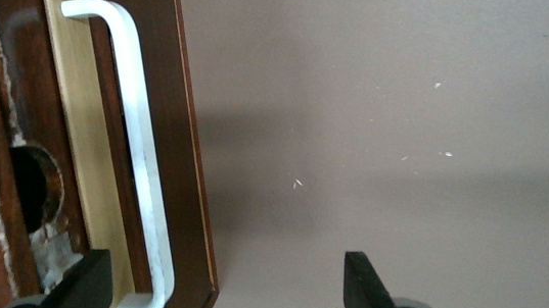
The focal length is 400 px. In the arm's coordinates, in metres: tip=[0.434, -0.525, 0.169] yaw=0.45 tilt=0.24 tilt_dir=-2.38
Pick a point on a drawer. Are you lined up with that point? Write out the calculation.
Drawer: at (142, 129)
Going straight down, the gripper lands at: (290, 161)
Gap right in the picture ≈ -0.049 m
Gap up in the picture ≈ 0.055 m
Picture right, in the arm's axes = (cos(yaw), sin(yaw)) = (cos(0.45), sin(0.45)) = (0.900, 0.435)
Picture up, in the arm's axes = (-sin(yaw), cos(yaw)) = (-0.435, 0.900)
Move = gap right × picture right + gap up × picture up = -0.049 × (0.900, 0.435) + 0.055 × (-0.435, 0.900) = (-0.068, 0.028) m
Goal = tip + move = (0.434, -0.525) + (-0.068, 0.028) = (0.366, -0.497) m
Length of the move = √((-0.068)² + 0.028²) = 0.074 m
Lined up (within 0.02 m)? 0.074 ≥ 0.02, so no
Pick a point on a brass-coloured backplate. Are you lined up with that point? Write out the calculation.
Brass-coloured backplate: at (77, 140)
Going straight down, the gripper lands at: (290, 161)
Gap right in the picture ≈ -0.079 m
Gap up in the picture ≈ 0.051 m
Picture right, in the arm's axes = (cos(yaw), sin(yaw)) = (cos(0.45), sin(0.45)) = (0.900, 0.435)
Picture up, in the arm's axes = (-sin(yaw), cos(yaw)) = (-0.435, 0.900)
Move = gap right × picture right + gap up × picture up = -0.079 × (0.900, 0.435) + 0.051 × (-0.435, 0.900) = (-0.093, 0.012) m
Goal = tip + move = (0.434, -0.525) + (-0.093, 0.012) = (0.341, -0.513) m
Length of the move = √((-0.093)² + 0.012²) = 0.094 m
Lined up (within 0.02 m)? 0.094 ≥ 0.02, so no
